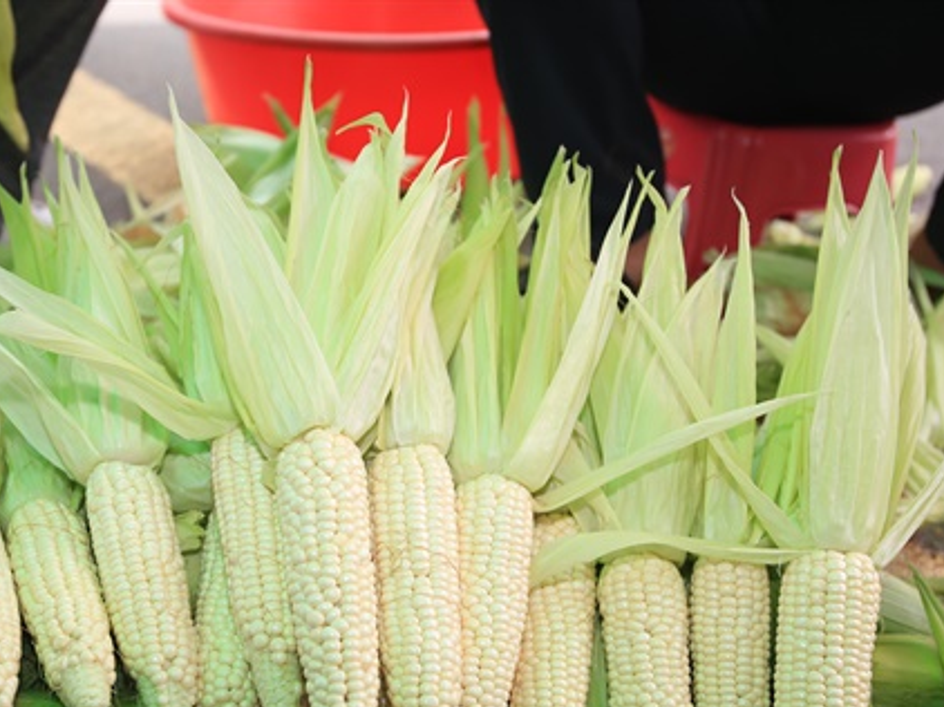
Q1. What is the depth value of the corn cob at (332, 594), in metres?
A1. Looks like 0.729 metres.

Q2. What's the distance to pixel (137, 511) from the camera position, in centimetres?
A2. Depth: 79.7 centimetres.

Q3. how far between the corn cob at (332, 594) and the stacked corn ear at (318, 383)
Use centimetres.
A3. About 10.8 centimetres apart.

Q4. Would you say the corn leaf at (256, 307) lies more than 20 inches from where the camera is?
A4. Yes

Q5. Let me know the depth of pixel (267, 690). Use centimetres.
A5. It's 75.2 centimetres away.

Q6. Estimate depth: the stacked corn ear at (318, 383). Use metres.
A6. Depth: 0.786 metres.

